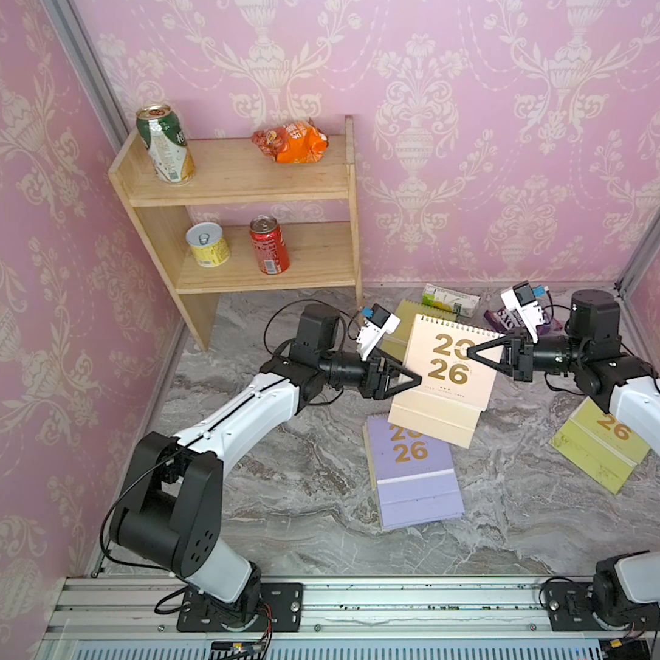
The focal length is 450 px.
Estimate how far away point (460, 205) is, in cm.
106.9
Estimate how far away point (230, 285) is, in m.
0.94
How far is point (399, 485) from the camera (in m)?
0.85
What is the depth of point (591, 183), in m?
1.03
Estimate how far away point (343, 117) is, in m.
0.84
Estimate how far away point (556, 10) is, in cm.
76.2
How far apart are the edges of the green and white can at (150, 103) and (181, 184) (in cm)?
12.6
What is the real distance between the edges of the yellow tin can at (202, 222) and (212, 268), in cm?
10.3
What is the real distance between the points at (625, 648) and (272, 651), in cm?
56.6
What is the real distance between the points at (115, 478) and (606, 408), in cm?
93.6
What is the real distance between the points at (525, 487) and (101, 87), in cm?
110.6
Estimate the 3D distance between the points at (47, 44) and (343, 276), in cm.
62.1
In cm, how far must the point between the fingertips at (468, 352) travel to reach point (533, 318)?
11.7
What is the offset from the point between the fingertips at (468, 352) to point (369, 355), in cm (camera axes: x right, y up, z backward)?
-16.2, -0.4, 1.0
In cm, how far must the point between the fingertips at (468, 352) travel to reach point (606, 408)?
22.2
